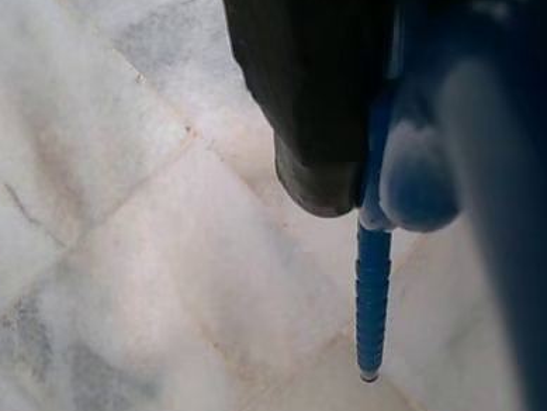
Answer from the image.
* **lens-to-spot at pixel (x=10, y=138) distance:** 66.7 cm
* **distance camera to the tiled floor located at (x=56, y=307):** 65.9 cm
* **the spot at pixel (x=490, y=408) depth from viewpoint:** 59.1 cm
* **sensor-to-spot at pixel (x=520, y=201) distance:** 7.6 cm
* **the spot at pixel (x=103, y=49) depth:** 65.0 cm
* **camera-to-spot at pixel (x=447, y=89) distance:** 7.9 cm
* **point-to-point distance the tiled floor located at (x=56, y=307)–the spot at pixel (x=520, y=201):** 65.8 cm
